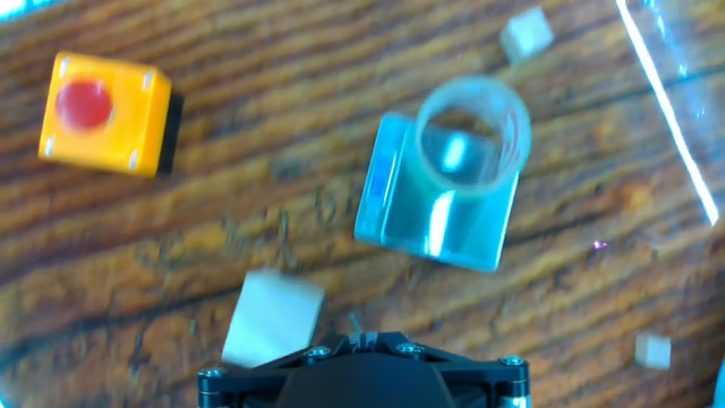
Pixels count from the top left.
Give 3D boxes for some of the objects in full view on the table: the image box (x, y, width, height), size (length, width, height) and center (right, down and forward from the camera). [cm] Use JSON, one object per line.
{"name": "small white cube", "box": [500, 7, 54, 59], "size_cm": [3.5, 3.5, 3.2], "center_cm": [13.9, -14.1, 44.2]}
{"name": "small white cube", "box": [636, 333, 35, 36], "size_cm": [2.5, 2.0, 2.1], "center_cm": [24.6, 12.5, 43.3]}

